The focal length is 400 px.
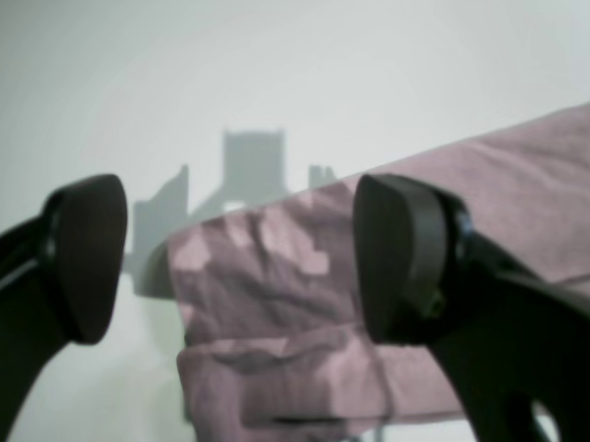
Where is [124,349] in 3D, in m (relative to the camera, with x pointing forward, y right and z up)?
(0.247, -0.112, -0.084)

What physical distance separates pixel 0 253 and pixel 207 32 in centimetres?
22.4

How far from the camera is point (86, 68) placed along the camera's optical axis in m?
0.271

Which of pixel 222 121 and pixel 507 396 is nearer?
pixel 507 396

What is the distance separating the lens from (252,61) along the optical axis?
0.242m

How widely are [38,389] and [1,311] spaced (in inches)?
10.34

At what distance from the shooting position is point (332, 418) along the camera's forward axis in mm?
212

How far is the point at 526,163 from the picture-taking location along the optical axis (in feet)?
0.673

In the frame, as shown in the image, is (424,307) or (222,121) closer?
(424,307)

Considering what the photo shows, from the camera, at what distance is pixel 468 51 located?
216mm

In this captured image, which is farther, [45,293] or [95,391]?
[95,391]

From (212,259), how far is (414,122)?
0.132 m

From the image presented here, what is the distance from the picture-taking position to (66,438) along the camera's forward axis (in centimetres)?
25.2

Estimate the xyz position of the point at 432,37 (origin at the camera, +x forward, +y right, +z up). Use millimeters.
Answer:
(220, 71, 96)

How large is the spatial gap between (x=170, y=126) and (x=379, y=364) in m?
0.189

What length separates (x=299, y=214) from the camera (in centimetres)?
22.8

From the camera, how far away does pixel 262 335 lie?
226mm

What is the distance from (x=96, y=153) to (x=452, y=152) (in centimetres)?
22.3

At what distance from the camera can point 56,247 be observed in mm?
70

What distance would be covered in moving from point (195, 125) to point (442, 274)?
0.678 feet

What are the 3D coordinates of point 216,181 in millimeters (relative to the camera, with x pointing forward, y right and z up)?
(241, -49, 24)
